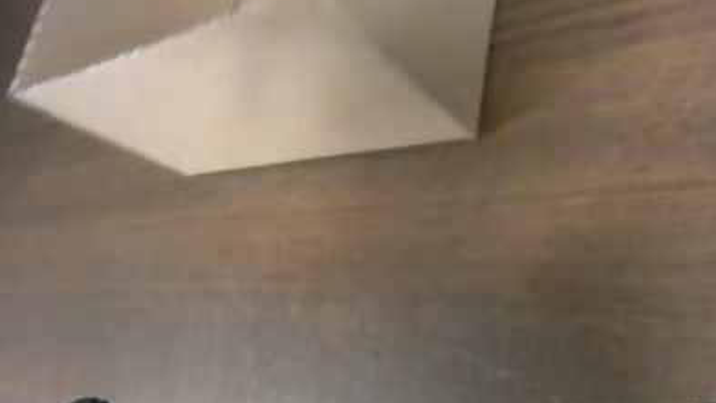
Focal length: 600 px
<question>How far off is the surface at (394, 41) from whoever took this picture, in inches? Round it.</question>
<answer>8</answer>
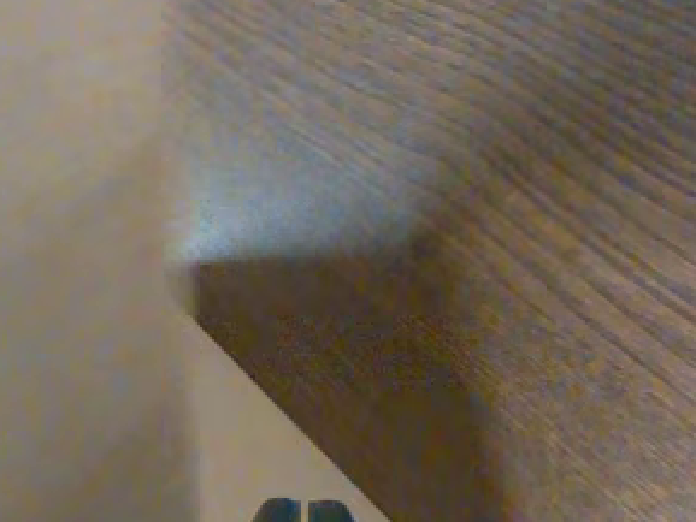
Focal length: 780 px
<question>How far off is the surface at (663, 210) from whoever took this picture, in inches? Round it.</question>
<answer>7</answer>
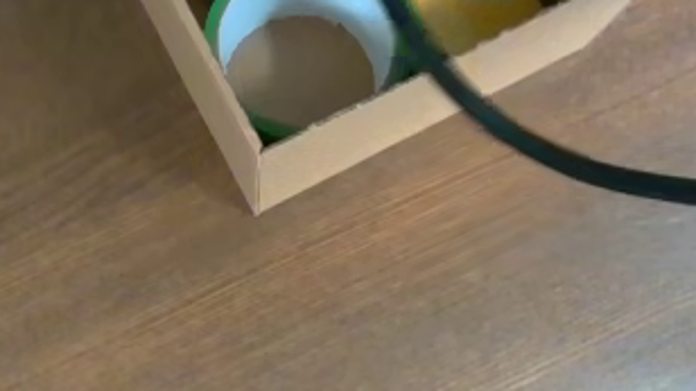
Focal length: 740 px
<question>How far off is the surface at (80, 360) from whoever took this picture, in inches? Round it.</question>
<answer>13</answer>
